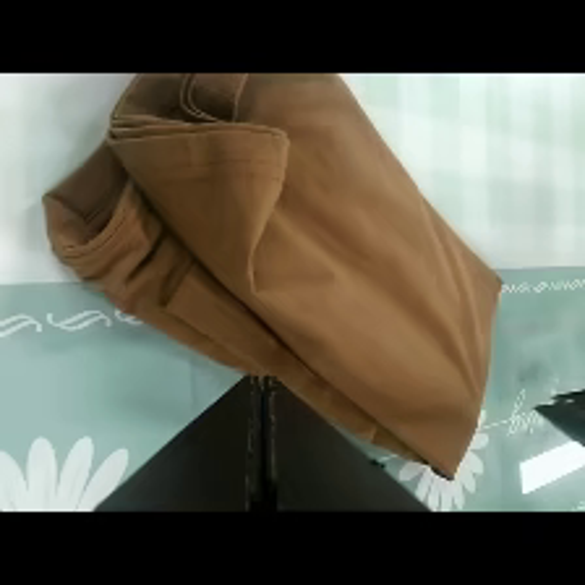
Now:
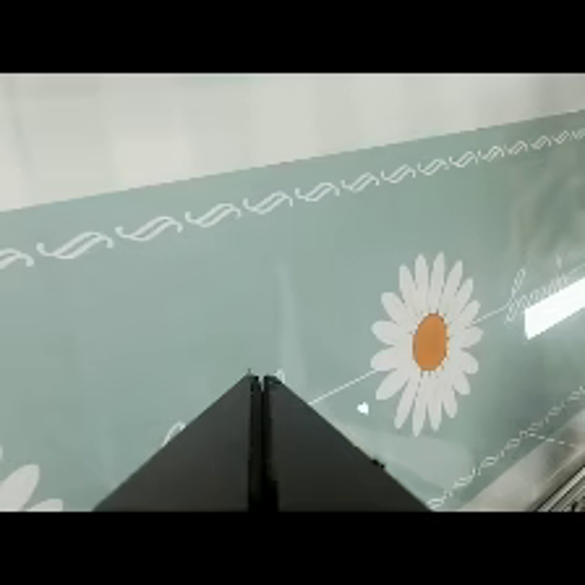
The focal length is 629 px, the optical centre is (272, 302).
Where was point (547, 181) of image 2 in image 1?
[545, 320]
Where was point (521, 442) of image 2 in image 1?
hidden
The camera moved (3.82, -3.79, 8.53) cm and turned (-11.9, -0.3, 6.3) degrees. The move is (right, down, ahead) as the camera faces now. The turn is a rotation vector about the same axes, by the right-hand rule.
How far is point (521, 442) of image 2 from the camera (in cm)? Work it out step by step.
Same point in image 1: hidden, so can't triangulate
Depth ≈ 49.5 cm
